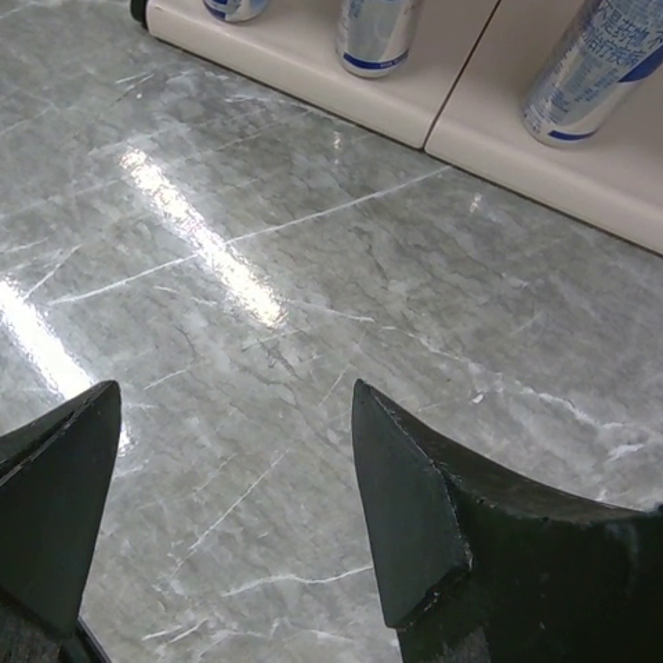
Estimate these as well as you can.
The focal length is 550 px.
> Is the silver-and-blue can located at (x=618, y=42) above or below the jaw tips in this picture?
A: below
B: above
B
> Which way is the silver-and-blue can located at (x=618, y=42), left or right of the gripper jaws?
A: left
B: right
B
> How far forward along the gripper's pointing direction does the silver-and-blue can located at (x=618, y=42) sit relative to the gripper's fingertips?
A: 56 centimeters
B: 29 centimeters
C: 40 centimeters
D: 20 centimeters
D
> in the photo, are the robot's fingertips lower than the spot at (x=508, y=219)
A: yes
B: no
A
